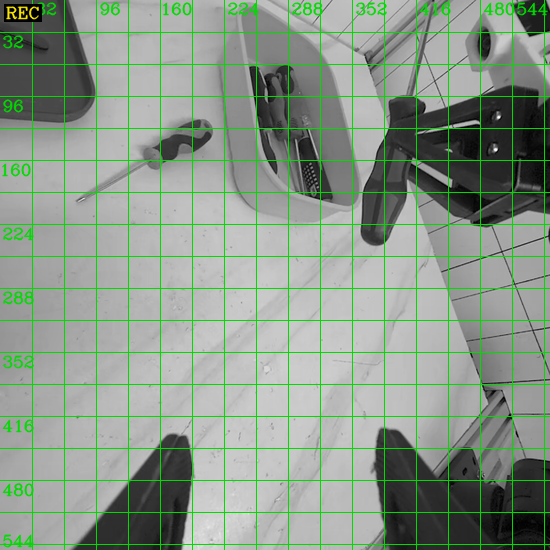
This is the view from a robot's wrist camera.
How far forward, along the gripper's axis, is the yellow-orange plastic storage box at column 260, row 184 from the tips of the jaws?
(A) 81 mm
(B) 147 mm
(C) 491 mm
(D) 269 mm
D
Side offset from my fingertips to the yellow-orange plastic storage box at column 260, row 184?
13 mm left
